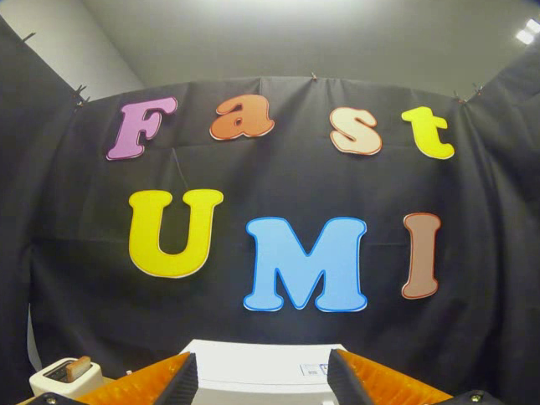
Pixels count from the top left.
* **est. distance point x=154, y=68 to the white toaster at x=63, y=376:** 274.5 centimeters.
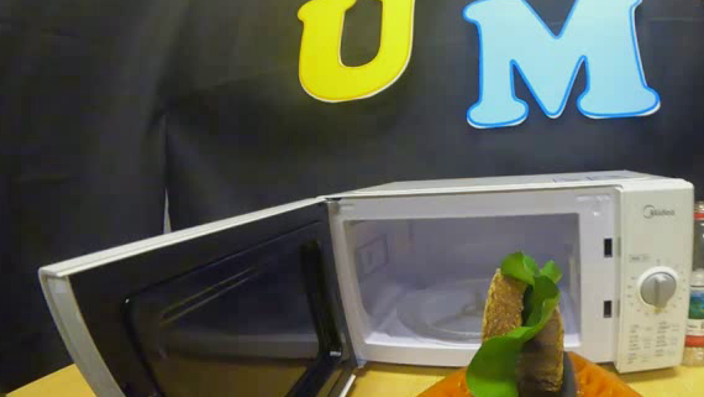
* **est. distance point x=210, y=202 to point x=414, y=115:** 57.4 centimeters.
